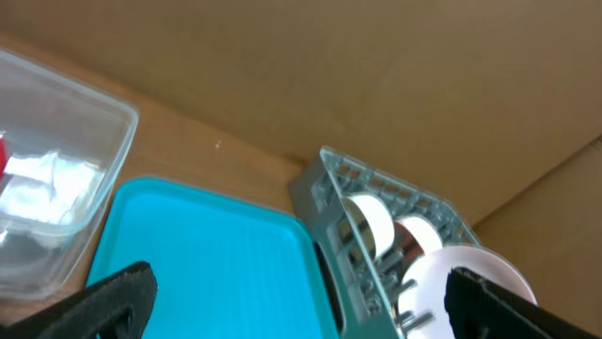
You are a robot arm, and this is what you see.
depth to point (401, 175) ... 0.809 meters
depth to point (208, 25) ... 0.507 meters
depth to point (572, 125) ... 0.785 meters
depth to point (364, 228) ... 0.467 meters
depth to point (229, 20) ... 0.506 meters
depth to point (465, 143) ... 0.770 meters
